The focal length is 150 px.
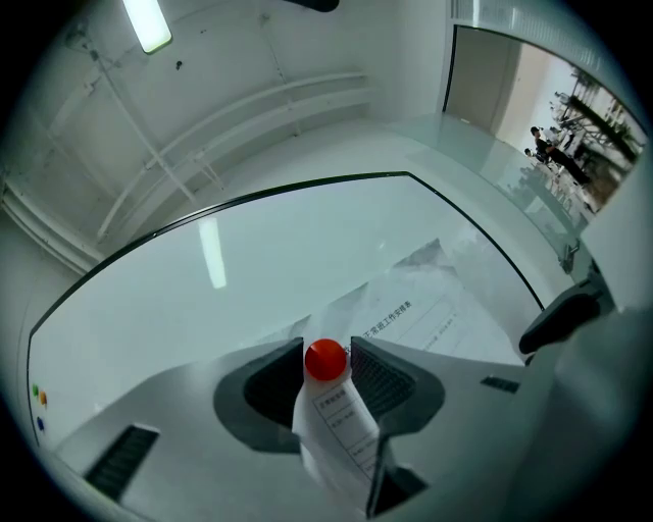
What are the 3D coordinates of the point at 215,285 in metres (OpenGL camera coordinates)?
(-0.102, -0.024, -0.123)

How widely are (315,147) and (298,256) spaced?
1558 millimetres

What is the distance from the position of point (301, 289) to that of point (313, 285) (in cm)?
1.1

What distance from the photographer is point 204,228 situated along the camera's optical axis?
6.15 inches

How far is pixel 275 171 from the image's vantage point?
46.13 inches

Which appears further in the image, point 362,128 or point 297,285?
point 362,128

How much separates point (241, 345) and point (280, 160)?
5.149 feet

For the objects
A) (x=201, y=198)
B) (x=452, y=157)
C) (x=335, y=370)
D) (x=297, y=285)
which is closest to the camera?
(x=335, y=370)

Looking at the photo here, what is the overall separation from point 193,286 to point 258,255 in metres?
0.072

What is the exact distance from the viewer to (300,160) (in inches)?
47.12

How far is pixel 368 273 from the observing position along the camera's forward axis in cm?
14.5

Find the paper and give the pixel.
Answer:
(337, 427)

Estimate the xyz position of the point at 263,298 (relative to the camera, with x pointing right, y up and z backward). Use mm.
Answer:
(-53, -33, -122)

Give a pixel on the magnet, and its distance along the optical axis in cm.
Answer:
(327,358), 9.9 cm

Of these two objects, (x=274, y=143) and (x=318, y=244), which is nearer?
(x=318, y=244)

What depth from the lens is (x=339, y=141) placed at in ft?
4.211

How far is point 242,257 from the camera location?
0.142 m

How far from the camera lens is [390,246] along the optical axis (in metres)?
0.168

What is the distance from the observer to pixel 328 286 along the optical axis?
0.438ft
